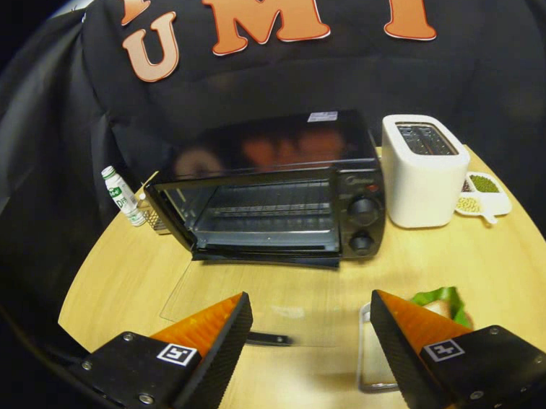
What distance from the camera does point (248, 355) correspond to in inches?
10.58

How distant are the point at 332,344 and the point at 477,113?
78.4 cm

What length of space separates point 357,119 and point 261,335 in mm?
382

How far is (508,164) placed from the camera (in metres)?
0.52

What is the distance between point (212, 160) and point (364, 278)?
0.29 meters

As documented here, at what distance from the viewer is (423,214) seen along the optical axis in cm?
32.6

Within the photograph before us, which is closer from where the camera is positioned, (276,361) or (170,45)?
(276,361)

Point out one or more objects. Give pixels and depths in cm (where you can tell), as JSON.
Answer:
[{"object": "clear tray", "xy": [375, 364]}, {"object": "black toaster oven", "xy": [278, 184]}, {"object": "door handle", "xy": [269, 340], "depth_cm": 25.6}, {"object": "wooden table", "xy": [510, 278]}, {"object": "white pop-up toaster", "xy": [422, 177], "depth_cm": 28.4}]

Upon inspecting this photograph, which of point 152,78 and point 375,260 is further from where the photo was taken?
point 152,78

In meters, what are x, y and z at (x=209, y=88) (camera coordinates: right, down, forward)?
(-0.216, -0.416, 0.648)

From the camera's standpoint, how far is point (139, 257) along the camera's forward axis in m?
0.47

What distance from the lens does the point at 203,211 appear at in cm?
41.9

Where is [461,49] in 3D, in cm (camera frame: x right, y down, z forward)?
(49.2, -49.9, 34.0)

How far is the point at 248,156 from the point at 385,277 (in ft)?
0.90

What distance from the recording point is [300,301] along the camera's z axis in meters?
0.32

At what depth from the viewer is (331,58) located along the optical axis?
0.50 metres

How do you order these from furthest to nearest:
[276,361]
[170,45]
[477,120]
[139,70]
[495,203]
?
[139,70]
[170,45]
[477,120]
[495,203]
[276,361]

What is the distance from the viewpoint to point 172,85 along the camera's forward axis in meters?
0.67
